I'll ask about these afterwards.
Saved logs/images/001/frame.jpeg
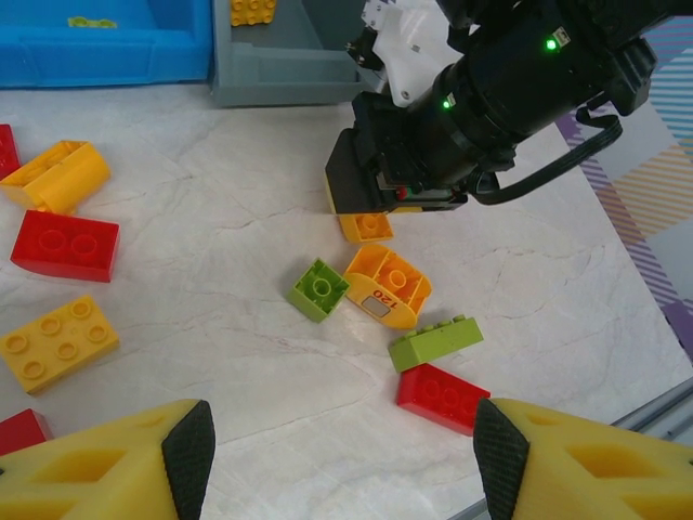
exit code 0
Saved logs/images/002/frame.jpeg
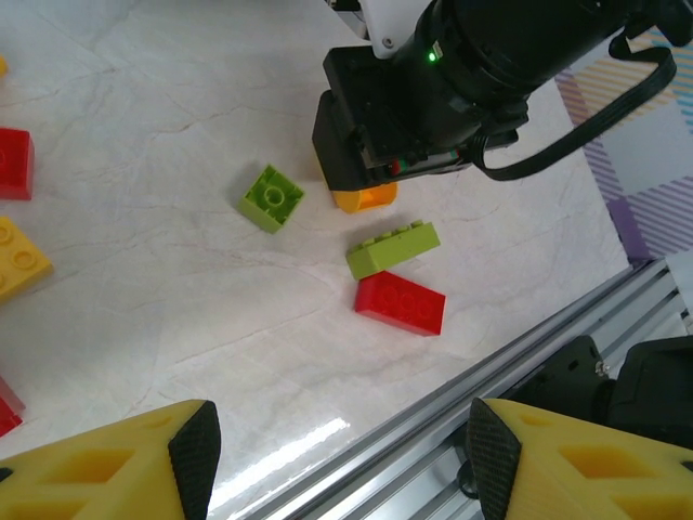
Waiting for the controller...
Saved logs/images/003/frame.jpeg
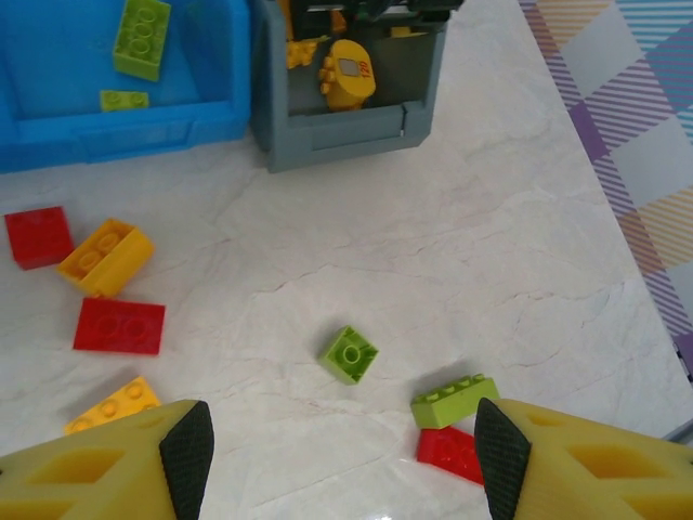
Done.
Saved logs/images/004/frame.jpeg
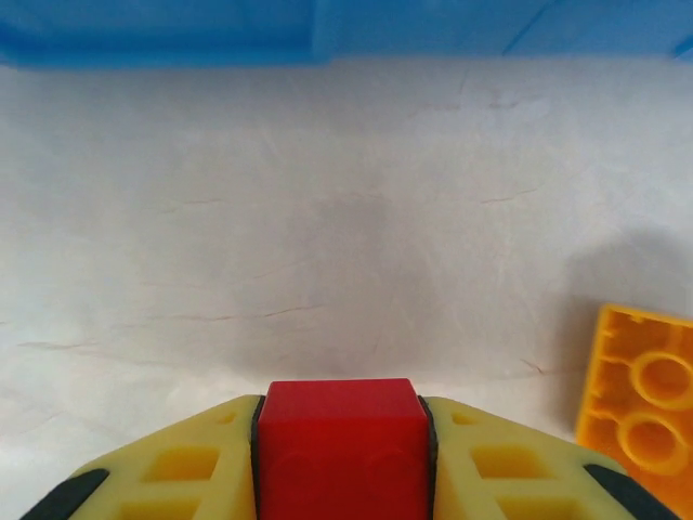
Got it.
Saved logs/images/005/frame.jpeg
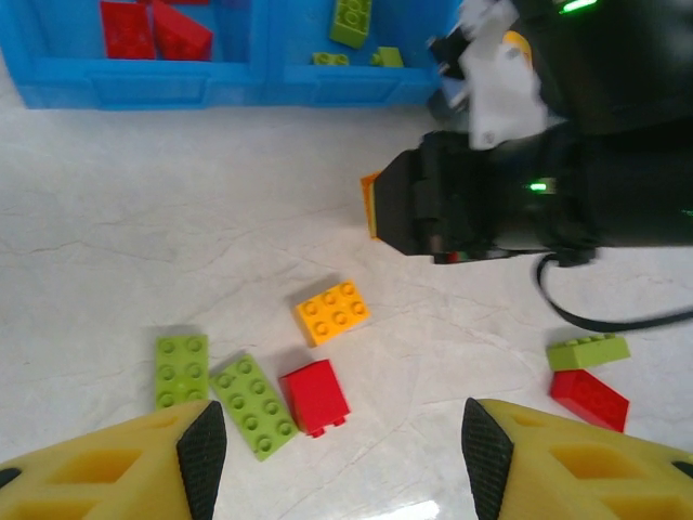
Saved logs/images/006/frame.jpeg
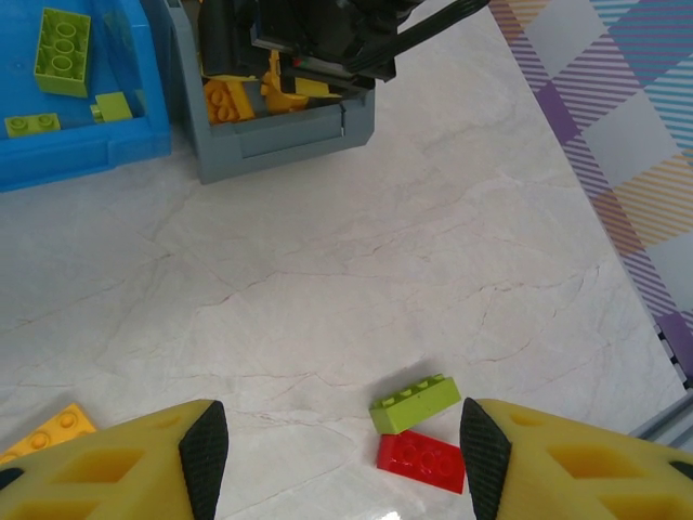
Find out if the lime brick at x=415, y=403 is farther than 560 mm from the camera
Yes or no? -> no
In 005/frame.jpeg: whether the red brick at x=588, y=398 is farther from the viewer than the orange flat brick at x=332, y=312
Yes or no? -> yes
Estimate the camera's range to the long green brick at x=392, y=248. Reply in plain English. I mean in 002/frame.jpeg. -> About 298 mm from the camera.
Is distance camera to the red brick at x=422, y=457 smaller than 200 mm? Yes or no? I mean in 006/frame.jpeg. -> no
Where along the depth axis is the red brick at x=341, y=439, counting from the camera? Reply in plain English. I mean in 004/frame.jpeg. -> Roughly 76 mm.
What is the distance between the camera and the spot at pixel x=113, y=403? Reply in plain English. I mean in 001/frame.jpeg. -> It's roughly 236 mm from the lens.
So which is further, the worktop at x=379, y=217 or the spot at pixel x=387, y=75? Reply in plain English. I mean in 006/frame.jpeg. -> The worktop at x=379, y=217, it's more distant.
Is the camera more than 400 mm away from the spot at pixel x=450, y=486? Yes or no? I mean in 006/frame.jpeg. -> no
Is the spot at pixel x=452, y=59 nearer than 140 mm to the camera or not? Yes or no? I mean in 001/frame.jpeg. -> no
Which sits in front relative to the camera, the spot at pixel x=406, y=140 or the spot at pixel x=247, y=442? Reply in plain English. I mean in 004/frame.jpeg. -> The closer one is the spot at pixel x=247, y=442.
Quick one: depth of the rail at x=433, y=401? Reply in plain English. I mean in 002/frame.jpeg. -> Its depth is about 325 mm.
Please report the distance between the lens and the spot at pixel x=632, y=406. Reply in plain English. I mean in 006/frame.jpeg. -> I'd estimate 428 mm.
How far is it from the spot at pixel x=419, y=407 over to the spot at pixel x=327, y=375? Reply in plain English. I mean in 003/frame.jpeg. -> Somewhere around 77 mm.
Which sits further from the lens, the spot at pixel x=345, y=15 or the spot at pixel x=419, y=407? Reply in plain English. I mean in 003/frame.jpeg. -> That would be the spot at pixel x=419, y=407.
